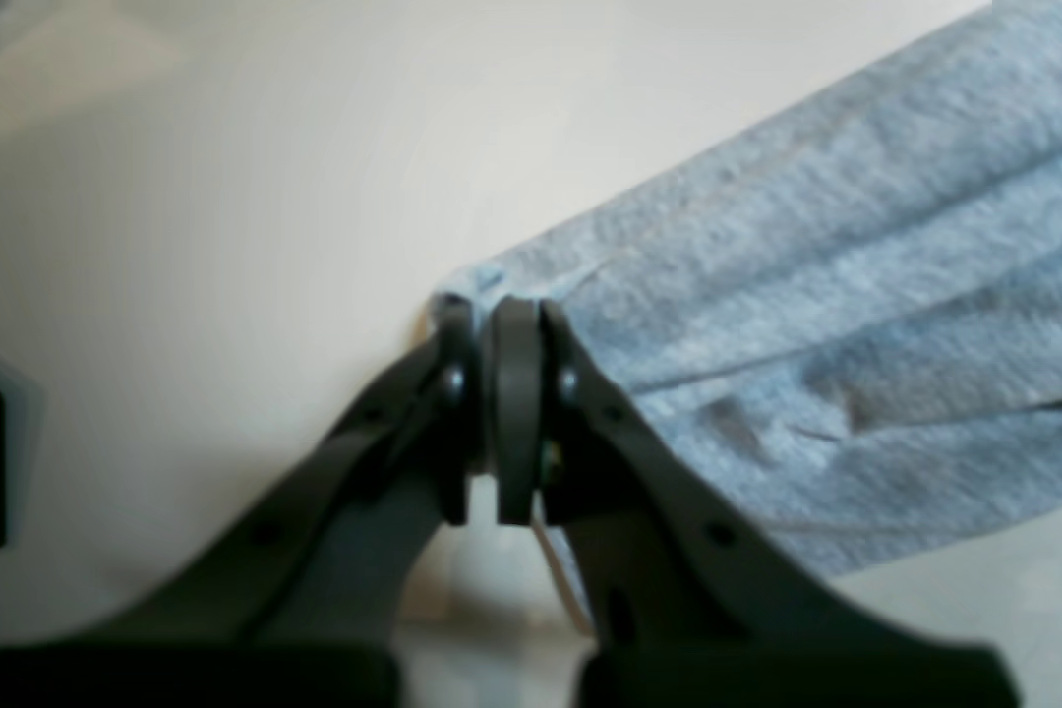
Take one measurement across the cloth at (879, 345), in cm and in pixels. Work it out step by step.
Real size ≈ 13.1 cm
Endpoints: (766, 122), (975, 535)
Size in pixels = √((975 - 766)² + (535 - 122)²) = 463 px
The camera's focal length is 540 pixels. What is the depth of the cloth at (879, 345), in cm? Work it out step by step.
Distance from the camera = focal length × real size / size in pixels = 540 × 13.1 / 463 = 15.3 cm
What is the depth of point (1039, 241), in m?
0.130
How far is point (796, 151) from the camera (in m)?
0.152
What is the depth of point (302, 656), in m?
0.040
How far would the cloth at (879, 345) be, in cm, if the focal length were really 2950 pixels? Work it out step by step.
Distance from the camera = focal length × real size / size in pixels = 2950 × 13.1 / 463 = 83.5 cm
